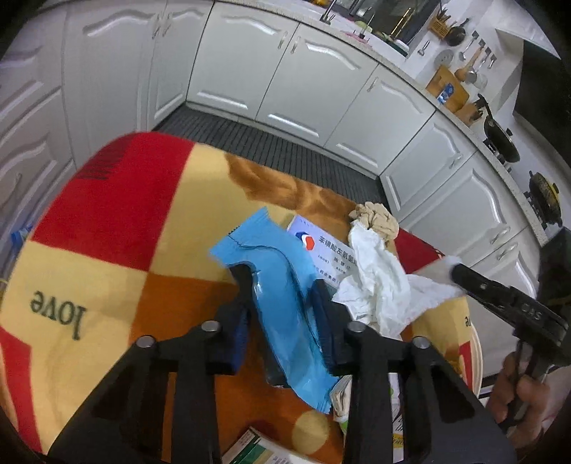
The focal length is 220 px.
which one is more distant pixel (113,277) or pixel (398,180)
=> Pixel (398,180)
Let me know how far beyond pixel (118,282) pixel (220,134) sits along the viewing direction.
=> About 37in
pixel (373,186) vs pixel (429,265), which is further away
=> Pixel (373,186)
